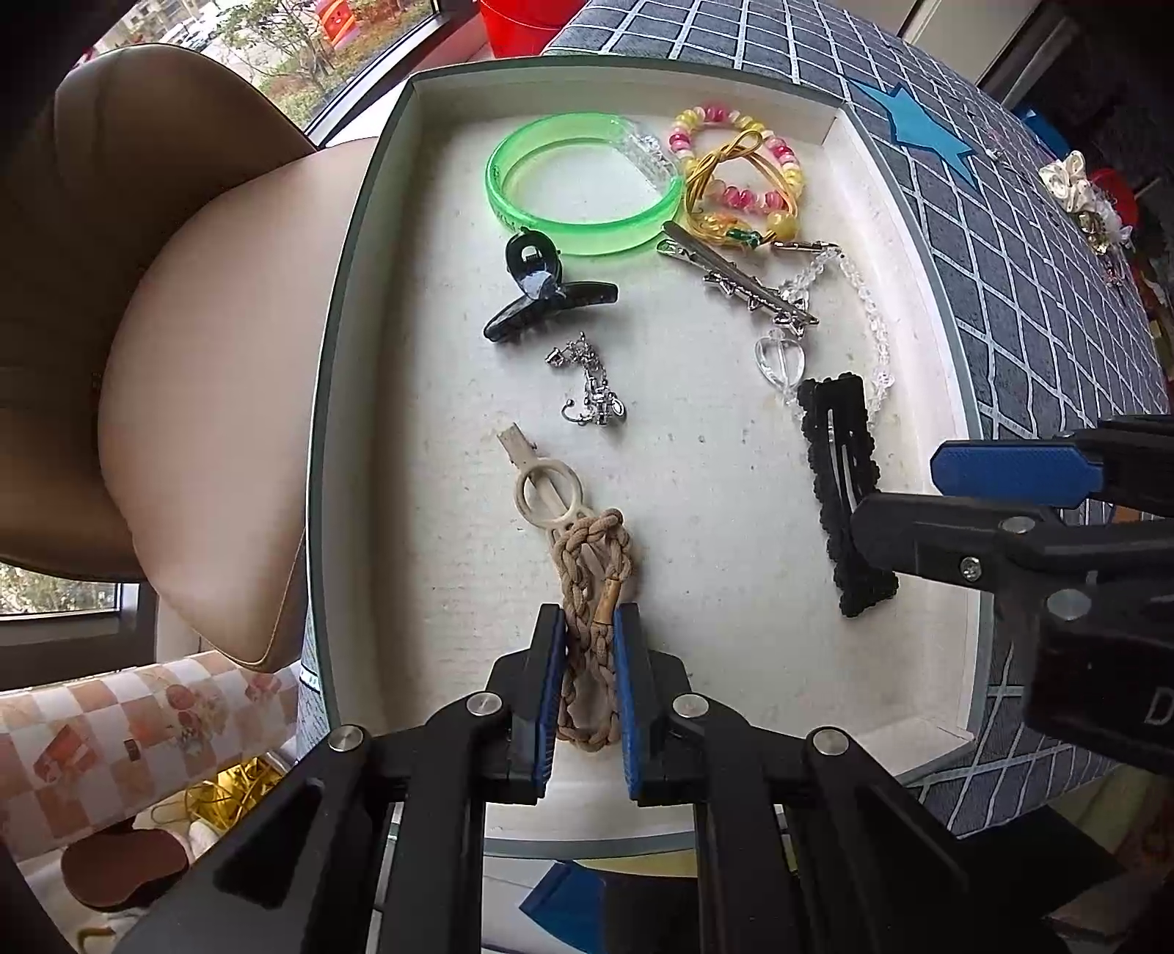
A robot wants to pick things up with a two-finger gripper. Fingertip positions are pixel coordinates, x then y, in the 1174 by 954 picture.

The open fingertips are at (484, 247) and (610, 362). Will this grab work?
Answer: Yes

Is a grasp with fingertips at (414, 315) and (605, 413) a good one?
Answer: No

